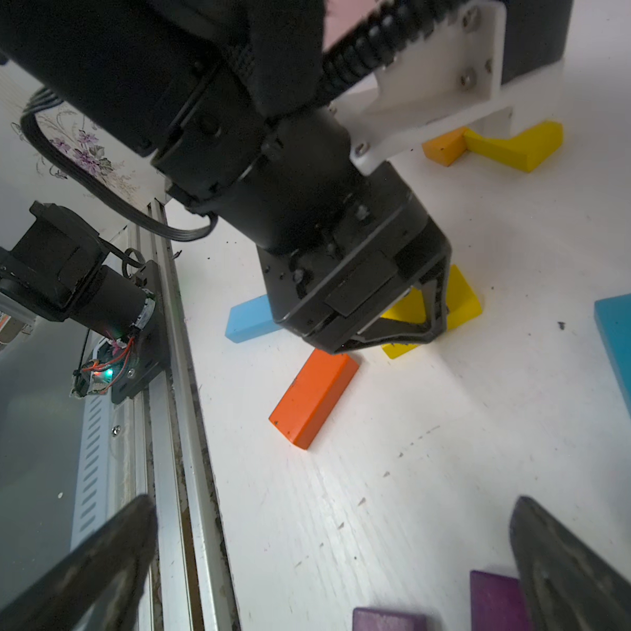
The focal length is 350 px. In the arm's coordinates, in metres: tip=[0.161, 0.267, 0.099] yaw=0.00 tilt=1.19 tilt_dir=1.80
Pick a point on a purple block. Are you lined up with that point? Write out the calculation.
Purple block: at (496, 599)
Where the gripper would land if lowered straight down: (430, 555)
Offset right in the image ≈ 0.025 m
Offset up in the image ≈ -0.016 m
Image right, in the arm's axes = (cos(yaw), sin(yaw)) = (cos(0.00), sin(0.00)) = (1.000, 0.000)
Image up, in the arm's axes = (-sin(yaw), cos(yaw)) = (0.000, 1.000)
Move = offset right · image right + offset up · image up = 0.025 · (1.000, 0.000) + (-0.016) · (0.000, 1.000) = (0.025, -0.016) m
Target = tip + move = (0.161, 0.267) + (0.025, -0.016) = (0.186, 0.251) m
Distance to move = √(0.025² + (-0.016)²) = 0.030 m
Lined up (within 0.02 m)? 0.030 ≥ 0.02, so no
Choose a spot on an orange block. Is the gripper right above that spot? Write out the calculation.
Orange block: at (303, 410)
Where the gripper would land if lowered straight down: (430, 555)
Offset right in the image ≈ -0.063 m
Offset up in the image ≈ 0.072 m
Image right, in the arm's axes = (cos(yaw), sin(yaw)) = (cos(0.00), sin(0.00)) = (1.000, 0.000)
Image up, in the arm's axes = (-sin(yaw), cos(yaw)) = (0.000, 1.000)
Move = offset right · image right + offset up · image up = -0.063 · (1.000, 0.000) + 0.072 · (0.000, 1.000) = (-0.063, 0.072) m
Target = tip + move = (0.161, 0.267) + (-0.063, 0.072) = (0.098, 0.339) m
Distance to move = √((-0.063)² + 0.072²) = 0.096 m
Lined up (within 0.02 m)? 0.096 ≥ 0.02, so no
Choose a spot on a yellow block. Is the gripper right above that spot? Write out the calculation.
Yellow block: at (520, 152)
Where the gripper would land if lowered straight down: (430, 555)
Offset right in the image ≈ 0.102 m
Offset up in the image ≈ 0.204 m
Image right, in the arm's axes = (cos(yaw), sin(yaw)) = (cos(0.00), sin(0.00)) = (1.000, 0.000)
Image up, in the arm's axes = (-sin(yaw), cos(yaw)) = (0.000, 1.000)
Move = offset right · image right + offset up · image up = 0.102 · (1.000, 0.000) + 0.204 · (0.000, 1.000) = (0.102, 0.204) m
Target = tip + move = (0.161, 0.267) + (0.102, 0.204) = (0.263, 0.471) m
Distance to move = √(0.102² + 0.204²) = 0.228 m
Lined up (within 0.02 m)? 0.228 ≥ 0.02, so no
